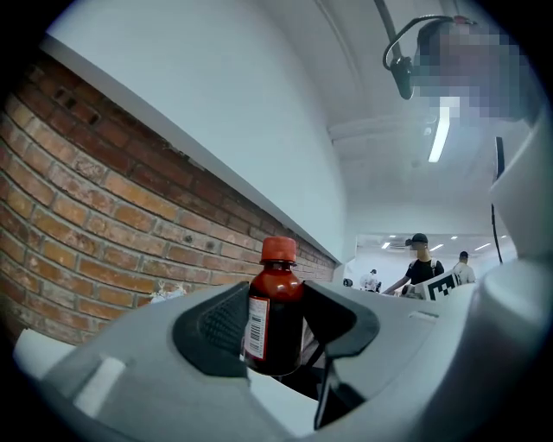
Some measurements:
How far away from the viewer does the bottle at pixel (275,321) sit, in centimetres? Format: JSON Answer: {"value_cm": 9.3}
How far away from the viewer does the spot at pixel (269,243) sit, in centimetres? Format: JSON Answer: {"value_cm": 11.3}
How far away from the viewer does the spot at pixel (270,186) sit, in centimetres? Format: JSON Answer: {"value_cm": 50.6}
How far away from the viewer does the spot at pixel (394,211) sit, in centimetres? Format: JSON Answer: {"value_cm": 219.0}
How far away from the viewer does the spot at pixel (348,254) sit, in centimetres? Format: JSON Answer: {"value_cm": 232.5}
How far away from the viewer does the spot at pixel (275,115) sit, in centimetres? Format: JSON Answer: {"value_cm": 52.1}
